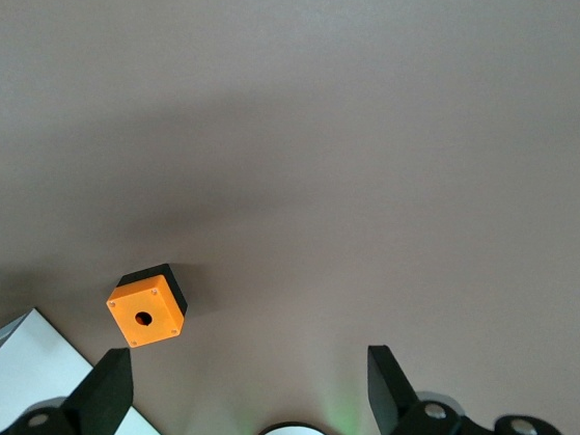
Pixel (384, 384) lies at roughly 127 mm from the camera.
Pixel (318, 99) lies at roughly 483 mm from the camera.
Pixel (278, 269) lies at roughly 573 mm from the camera.
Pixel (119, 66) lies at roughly 454 mm from the camera.
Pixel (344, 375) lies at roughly 656 mm from the camera.
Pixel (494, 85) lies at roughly 490 mm from the camera.
